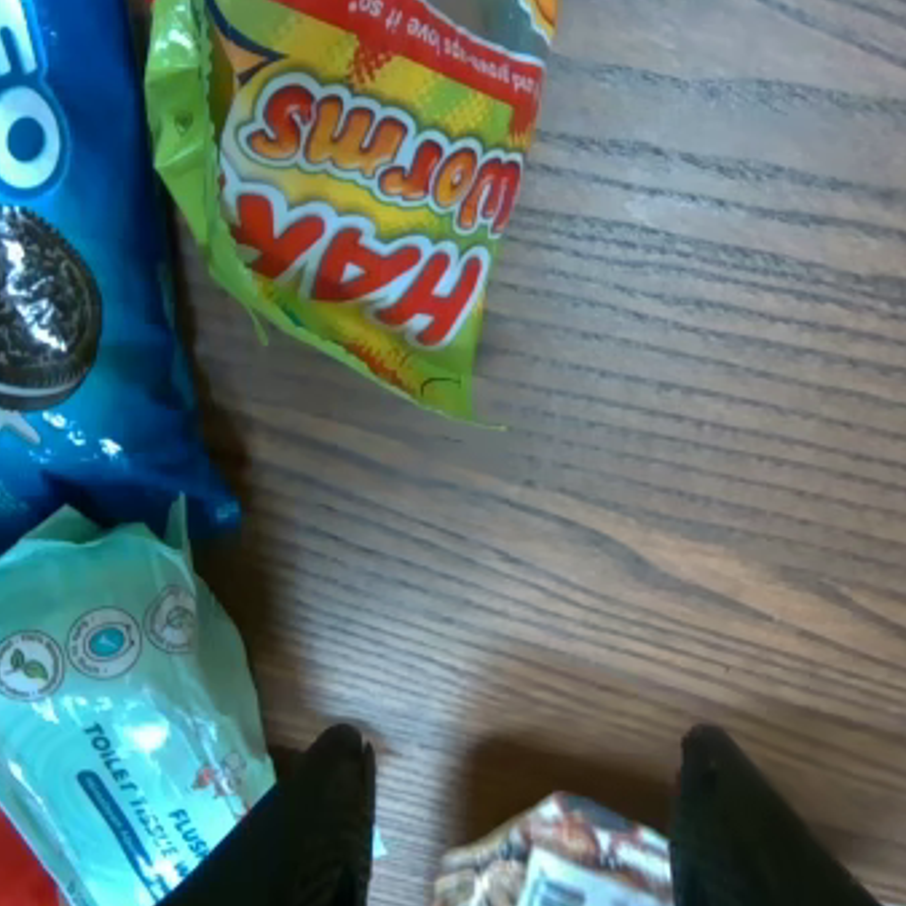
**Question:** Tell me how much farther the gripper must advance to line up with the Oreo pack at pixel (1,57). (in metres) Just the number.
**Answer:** 0.097

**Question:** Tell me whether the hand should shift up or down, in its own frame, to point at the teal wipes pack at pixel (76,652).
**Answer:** down

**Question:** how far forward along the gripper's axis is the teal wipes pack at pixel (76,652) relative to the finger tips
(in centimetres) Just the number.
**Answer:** 6.9

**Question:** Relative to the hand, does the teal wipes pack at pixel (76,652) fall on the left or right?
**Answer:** left

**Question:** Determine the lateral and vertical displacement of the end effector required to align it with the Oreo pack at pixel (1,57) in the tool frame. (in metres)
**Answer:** left by 0.089 / up by 0.070

